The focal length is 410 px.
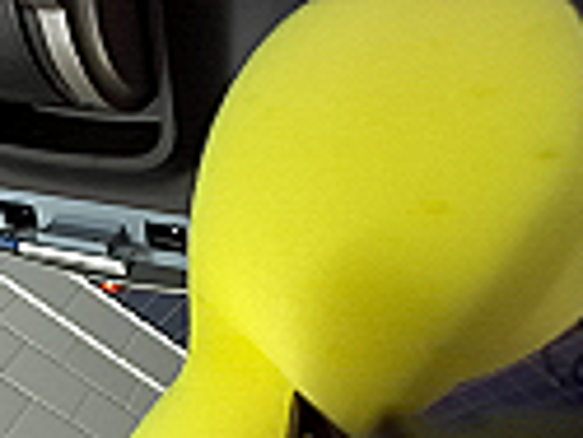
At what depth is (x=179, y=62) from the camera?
10.85 inches

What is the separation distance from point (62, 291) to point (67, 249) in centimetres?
74.2

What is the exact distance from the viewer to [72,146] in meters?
0.315

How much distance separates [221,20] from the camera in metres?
0.262

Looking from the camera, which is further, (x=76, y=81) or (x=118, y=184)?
(x=118, y=184)

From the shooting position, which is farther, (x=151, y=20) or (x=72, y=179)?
(x=72, y=179)

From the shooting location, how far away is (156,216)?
0.346 meters

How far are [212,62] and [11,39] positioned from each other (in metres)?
0.118

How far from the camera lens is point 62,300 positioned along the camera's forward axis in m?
0.962

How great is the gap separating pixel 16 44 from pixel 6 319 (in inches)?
35.01

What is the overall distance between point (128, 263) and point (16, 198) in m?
0.135

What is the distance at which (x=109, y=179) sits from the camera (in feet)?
1.110

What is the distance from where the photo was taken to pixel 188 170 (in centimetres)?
31.9

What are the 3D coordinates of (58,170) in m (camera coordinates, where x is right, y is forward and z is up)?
(-0.204, 0.343, 0.043)

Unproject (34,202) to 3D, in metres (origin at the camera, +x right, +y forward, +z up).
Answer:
(-0.242, 0.367, 0.015)

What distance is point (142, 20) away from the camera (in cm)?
24.0
